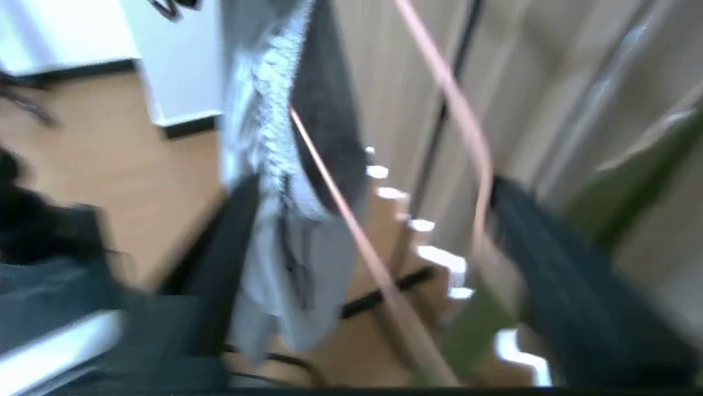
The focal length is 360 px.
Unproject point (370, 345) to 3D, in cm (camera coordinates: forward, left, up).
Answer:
(112.5, -7.4, -46.5)

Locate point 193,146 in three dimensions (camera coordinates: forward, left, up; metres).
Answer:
(1.731, 0.744, 0.252)

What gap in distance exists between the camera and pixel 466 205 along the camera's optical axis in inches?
41.68

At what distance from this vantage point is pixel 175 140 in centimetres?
176.4

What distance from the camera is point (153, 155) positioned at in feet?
5.578

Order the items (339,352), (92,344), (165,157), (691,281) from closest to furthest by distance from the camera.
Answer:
(92,344) < (691,281) < (339,352) < (165,157)

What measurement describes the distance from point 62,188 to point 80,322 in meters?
1.469

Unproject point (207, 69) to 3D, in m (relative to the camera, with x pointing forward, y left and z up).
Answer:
(1.794, 0.706, 0.650)

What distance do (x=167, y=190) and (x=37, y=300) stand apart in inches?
46.33

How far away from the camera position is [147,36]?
1562 mm

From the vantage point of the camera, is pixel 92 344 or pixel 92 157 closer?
pixel 92 344

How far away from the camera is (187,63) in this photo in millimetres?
1726

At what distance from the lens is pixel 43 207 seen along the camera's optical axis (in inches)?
18.91

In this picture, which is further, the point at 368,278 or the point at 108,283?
the point at 368,278

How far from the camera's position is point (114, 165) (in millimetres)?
1663

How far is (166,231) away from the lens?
4.639 feet

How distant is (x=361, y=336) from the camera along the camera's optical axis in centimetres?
115.3

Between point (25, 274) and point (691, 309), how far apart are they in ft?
3.602

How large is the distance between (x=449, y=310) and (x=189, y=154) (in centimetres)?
134.0

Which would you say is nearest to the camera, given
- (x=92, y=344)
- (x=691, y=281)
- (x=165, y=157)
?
(x=92, y=344)

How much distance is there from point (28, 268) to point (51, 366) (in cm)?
15.3

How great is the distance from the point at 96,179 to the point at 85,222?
51.35 inches

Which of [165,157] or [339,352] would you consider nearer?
[339,352]
